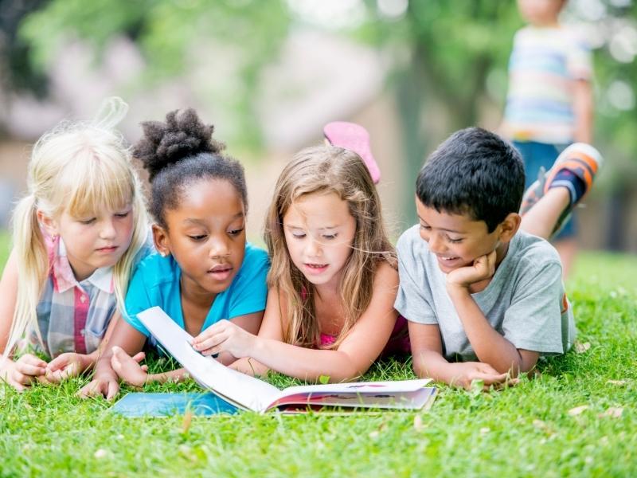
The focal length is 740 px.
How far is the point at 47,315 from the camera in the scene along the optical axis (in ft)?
13.4

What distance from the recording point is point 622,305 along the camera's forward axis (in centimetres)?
494

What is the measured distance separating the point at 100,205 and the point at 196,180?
51 cm

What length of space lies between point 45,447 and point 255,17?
43.9 ft

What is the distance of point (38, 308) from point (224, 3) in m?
12.0

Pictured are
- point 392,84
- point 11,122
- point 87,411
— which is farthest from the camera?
point 11,122

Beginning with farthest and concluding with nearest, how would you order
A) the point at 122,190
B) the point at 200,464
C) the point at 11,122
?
1. the point at 11,122
2. the point at 122,190
3. the point at 200,464

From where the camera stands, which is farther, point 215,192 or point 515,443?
point 215,192

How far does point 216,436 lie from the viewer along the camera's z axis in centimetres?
272

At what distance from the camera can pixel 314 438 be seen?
8.89 ft

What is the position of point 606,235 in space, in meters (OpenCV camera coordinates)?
(9.88, -0.12, 25.42)

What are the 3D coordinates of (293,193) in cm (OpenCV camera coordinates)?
(-12, -22, 361)

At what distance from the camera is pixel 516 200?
10.9ft

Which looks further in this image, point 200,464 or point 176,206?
point 176,206

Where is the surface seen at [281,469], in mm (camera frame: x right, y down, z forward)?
(-121, 753, 2418)

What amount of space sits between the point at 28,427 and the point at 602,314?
3476 mm

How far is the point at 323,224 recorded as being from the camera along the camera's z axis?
3564 millimetres

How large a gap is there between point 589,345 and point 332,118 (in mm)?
23567

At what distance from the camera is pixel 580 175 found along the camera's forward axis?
4465 millimetres

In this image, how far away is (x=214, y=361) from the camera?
11.2 ft

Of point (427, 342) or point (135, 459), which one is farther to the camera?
point (427, 342)

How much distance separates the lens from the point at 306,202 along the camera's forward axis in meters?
3.57

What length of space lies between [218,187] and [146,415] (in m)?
1.18
